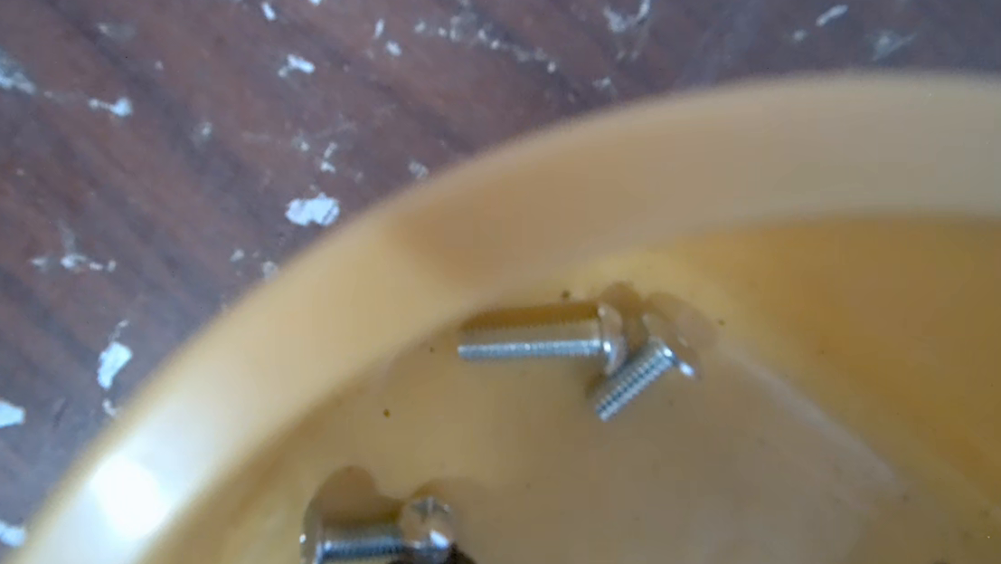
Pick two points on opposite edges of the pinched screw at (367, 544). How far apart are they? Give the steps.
True size ≈ 2.4 cm
Edge pixels: (301, 549), (454, 538)
Apparent size = √((454 − 301)² + (549 − 538)²) = 153 px
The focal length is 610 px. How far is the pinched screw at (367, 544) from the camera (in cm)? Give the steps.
Distance from the camera = focal length × true size ÷ apparent size = 610 × 2.4 ÷ 153 = 9.6 cm
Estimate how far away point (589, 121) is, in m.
0.090
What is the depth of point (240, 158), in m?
0.091
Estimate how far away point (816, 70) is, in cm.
8.9
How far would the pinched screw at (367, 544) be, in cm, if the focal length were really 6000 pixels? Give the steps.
Distance from the camera = focal length × true size ÷ apparent size = 6000 × 2.4 ÷ 153 = 94.1 cm
